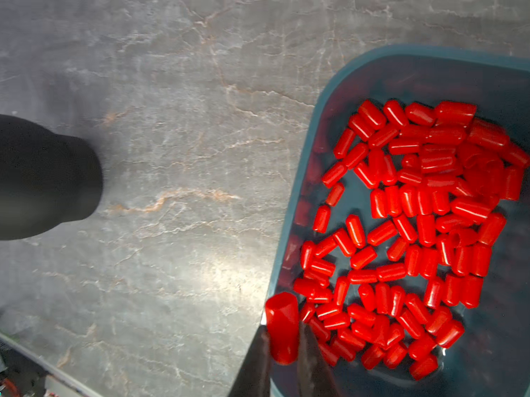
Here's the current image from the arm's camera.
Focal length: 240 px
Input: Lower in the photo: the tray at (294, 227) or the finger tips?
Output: the finger tips
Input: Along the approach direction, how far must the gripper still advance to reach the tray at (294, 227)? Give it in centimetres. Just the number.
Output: 8.3
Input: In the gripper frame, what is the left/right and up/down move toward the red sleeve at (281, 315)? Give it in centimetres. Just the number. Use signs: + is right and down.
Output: [+0.0, -1.6]
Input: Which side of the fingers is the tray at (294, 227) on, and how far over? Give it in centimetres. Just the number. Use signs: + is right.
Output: +0.8
